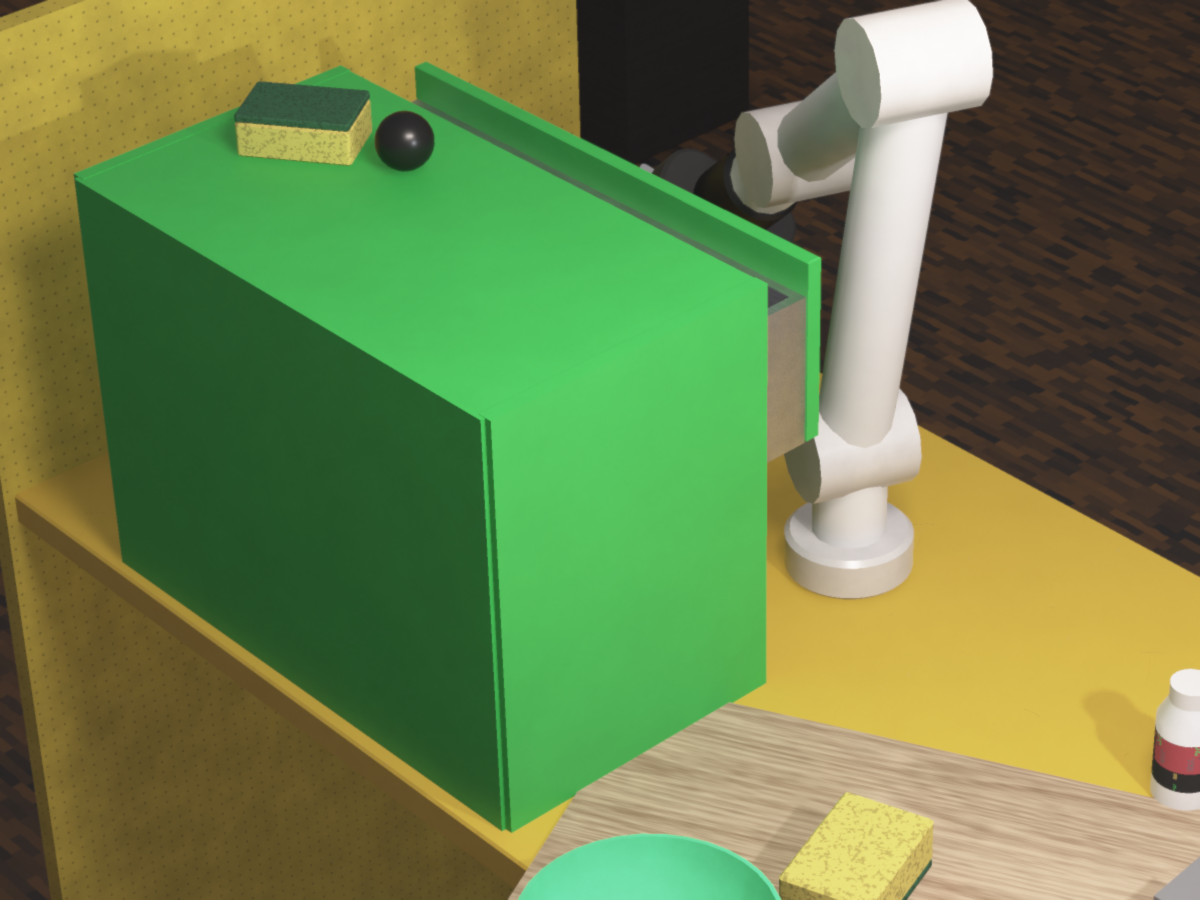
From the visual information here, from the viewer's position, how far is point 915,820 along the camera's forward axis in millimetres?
2211

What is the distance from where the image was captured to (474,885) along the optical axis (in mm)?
3237

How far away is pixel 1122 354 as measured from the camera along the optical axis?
432.5cm

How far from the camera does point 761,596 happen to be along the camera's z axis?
2365mm

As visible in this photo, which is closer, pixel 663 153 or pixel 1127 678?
pixel 1127 678

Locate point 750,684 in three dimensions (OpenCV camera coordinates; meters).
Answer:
(0.108, 0.168, 2.398)

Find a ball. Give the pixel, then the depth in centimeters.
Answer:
(404,141), 234.6 centimeters

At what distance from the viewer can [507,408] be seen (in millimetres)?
2106

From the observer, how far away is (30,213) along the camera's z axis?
2.538m

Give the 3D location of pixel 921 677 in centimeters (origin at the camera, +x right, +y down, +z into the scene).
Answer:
(23.2, 16.4, 241.2)

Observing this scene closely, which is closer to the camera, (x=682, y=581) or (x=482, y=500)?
(x=482, y=500)

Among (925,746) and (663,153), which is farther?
(663,153)

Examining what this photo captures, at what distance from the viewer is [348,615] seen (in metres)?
2.323

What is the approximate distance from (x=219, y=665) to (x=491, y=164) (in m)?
0.429

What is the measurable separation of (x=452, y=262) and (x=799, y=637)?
16.14 inches

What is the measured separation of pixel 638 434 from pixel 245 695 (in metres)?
0.819

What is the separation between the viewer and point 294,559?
235.0 cm

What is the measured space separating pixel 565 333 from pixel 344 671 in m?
0.332
